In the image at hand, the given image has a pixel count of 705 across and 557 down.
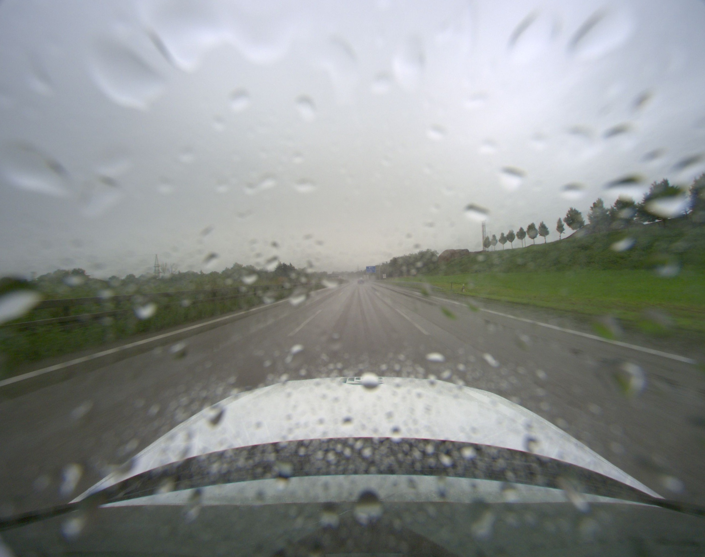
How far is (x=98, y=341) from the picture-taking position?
658 centimetres

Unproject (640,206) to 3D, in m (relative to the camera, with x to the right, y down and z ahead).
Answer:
(35.84, -8.82, 33.38)

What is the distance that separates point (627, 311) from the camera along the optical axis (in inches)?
386

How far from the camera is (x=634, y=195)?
122 ft

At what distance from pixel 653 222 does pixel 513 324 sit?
4683cm

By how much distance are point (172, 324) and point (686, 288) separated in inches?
965

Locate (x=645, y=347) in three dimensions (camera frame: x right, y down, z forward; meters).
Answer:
(5.96, 1.43, 5.45)

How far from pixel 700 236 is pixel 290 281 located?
137 feet

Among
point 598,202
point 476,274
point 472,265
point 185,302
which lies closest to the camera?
point 185,302

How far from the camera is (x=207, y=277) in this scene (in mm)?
12602

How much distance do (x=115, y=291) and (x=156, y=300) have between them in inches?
47.8

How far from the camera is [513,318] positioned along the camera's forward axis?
30.8ft

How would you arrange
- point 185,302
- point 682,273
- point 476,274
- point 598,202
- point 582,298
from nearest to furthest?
point 185,302, point 582,298, point 682,273, point 598,202, point 476,274

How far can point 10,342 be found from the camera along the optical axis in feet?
16.2

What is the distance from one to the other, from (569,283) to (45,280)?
29735 millimetres

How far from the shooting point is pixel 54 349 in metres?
5.67

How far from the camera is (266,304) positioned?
15.9 meters

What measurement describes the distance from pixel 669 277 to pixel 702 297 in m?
11.9

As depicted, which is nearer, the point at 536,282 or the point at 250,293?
the point at 250,293

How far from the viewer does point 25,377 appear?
14.3 feet

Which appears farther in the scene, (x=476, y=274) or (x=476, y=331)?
(x=476, y=274)

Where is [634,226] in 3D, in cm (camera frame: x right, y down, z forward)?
(4183, -744, 3977)

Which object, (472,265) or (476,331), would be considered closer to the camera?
(476,331)
